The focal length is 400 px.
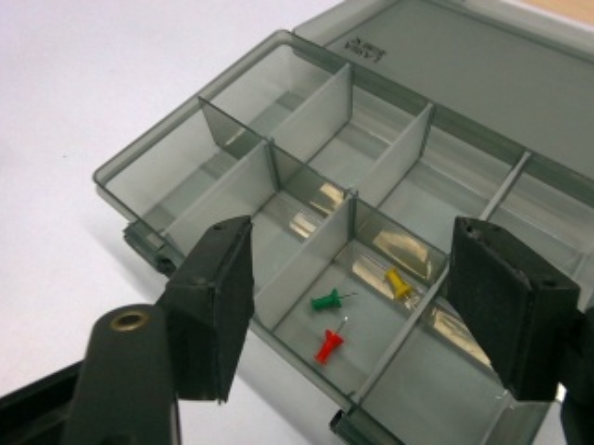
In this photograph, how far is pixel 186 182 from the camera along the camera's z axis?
8.96 inches

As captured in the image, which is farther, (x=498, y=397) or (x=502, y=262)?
(x=498, y=397)

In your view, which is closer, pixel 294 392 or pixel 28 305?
pixel 294 392

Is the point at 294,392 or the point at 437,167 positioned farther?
the point at 437,167

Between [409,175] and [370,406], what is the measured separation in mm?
118

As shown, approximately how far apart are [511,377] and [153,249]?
142mm

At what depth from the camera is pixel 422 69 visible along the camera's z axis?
25.2 cm

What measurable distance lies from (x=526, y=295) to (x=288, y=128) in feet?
0.477

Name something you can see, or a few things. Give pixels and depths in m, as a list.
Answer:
- green pushpin (325, 299): 0.183 m
- yellow pushpin (398, 282): 0.186 m
- box (297, 167): 0.181 m
- red pushpin (325, 345): 0.171 m

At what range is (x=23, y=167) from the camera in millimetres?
246

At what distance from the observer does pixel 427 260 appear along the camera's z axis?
0.162 meters

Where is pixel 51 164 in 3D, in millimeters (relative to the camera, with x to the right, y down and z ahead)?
(-145, -35, 246)

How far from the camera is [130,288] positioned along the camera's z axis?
0.201 metres

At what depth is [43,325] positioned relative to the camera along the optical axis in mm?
196

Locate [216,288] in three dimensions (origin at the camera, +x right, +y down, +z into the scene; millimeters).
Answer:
(-13, 11, 69)

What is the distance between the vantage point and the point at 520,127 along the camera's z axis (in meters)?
0.224

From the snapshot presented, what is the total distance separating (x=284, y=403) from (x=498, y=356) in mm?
114

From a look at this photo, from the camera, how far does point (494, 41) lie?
25.8 cm
